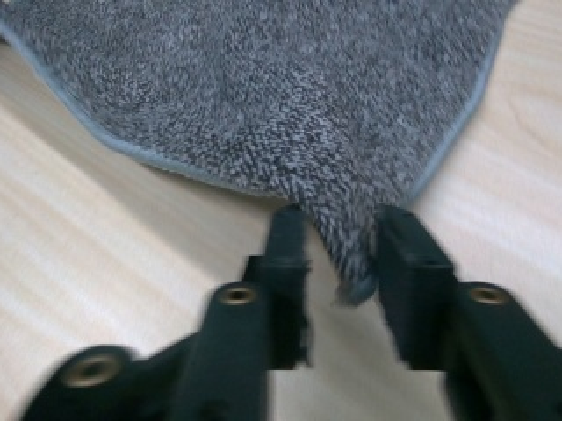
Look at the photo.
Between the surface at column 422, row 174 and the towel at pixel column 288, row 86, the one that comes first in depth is the surface at column 422, row 174.
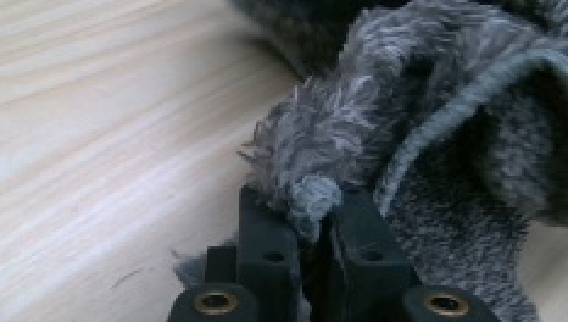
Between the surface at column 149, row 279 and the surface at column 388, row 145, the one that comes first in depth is the surface at column 388, row 145.
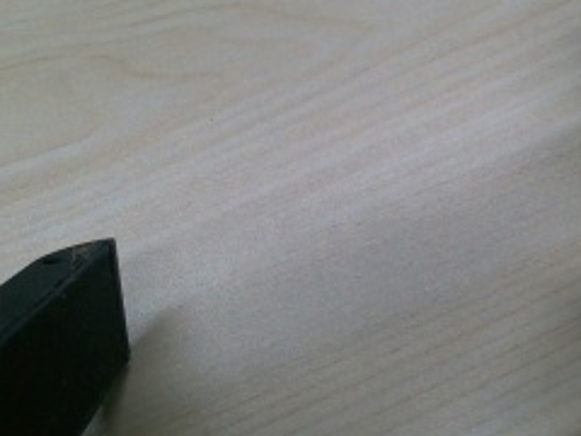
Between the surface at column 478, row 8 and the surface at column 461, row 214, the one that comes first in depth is the surface at column 461, row 214.
